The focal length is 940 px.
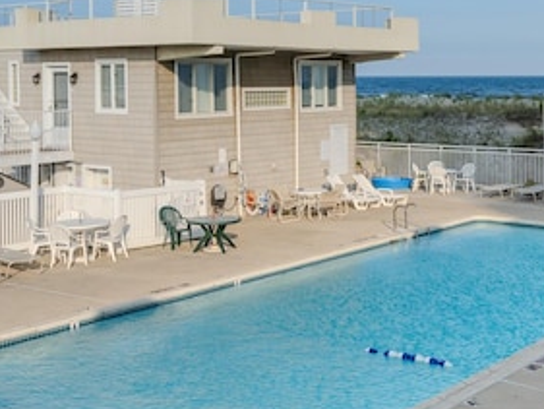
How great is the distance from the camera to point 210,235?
56.5 ft

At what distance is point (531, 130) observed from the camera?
164 ft

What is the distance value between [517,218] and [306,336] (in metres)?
9.83

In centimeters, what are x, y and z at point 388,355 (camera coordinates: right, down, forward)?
(139, 180, 1110)

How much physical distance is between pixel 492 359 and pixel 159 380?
3.87 meters

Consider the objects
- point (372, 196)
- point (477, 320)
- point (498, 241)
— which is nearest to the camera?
point (477, 320)

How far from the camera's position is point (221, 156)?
2100 centimetres

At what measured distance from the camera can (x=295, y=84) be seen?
23.0 metres

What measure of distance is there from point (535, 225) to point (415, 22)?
7.41 metres

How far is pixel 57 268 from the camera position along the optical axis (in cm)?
1560

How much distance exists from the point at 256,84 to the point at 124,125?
3.46 m

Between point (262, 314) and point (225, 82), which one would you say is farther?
point (225, 82)

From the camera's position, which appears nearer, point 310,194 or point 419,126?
point 310,194

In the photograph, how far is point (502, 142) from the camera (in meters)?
47.6

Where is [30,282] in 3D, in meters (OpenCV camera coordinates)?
(-3.64, 1.18, 14.54)

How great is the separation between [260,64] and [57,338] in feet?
38.0

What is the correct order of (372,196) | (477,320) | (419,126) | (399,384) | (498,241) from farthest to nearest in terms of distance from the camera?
(419,126) → (372,196) → (498,241) → (477,320) → (399,384)

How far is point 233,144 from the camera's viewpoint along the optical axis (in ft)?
69.9

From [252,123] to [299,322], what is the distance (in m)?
9.76

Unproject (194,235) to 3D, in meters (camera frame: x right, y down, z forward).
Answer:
(-1.48, 0.61, 18.37)

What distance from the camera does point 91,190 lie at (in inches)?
675

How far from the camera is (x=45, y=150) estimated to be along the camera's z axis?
826 inches

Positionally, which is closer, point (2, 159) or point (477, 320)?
point (477, 320)
